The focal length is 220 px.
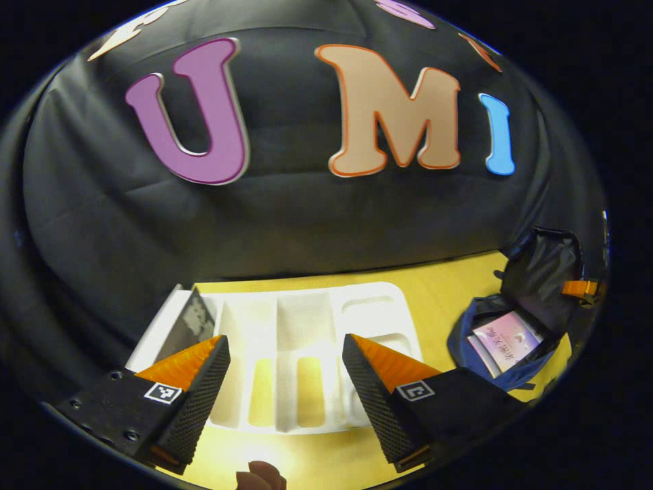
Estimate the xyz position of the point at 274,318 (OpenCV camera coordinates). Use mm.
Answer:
(-74, 123, 297)

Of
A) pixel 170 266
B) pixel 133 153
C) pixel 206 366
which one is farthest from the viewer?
pixel 170 266

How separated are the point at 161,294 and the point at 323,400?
0.50 m

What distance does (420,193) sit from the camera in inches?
16.93

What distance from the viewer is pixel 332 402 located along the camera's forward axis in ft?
0.97

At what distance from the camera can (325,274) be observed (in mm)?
544

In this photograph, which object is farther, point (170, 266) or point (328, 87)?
point (170, 266)

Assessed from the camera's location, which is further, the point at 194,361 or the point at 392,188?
the point at 392,188

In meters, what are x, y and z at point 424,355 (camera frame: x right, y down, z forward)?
(0.230, 0.268, 0.391)

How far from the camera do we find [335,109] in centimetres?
29.4

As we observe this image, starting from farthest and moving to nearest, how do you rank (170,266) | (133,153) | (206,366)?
(170,266), (133,153), (206,366)

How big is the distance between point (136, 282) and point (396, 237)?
65.6 cm

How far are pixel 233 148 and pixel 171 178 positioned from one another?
144 millimetres

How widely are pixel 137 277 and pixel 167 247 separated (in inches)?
5.60

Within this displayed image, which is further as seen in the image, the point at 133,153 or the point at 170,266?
the point at 170,266

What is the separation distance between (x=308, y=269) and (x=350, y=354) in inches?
15.38

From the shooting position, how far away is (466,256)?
658mm

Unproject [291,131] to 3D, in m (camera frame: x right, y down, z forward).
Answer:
(-0.047, -0.208, 0.304)

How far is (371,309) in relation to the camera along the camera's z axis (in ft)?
0.96

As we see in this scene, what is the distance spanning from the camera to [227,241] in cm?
42.4

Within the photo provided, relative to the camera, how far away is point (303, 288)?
1.751ft

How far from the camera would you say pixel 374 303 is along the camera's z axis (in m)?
0.30

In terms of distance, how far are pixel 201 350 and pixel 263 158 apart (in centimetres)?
32.6
